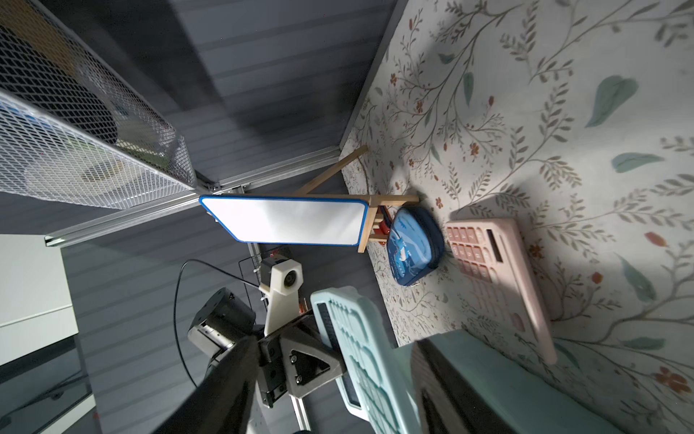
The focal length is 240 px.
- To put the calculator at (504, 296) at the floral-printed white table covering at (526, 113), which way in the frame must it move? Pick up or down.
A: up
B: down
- A
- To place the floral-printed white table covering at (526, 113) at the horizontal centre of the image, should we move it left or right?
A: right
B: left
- B
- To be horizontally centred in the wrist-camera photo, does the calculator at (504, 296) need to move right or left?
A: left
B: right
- A
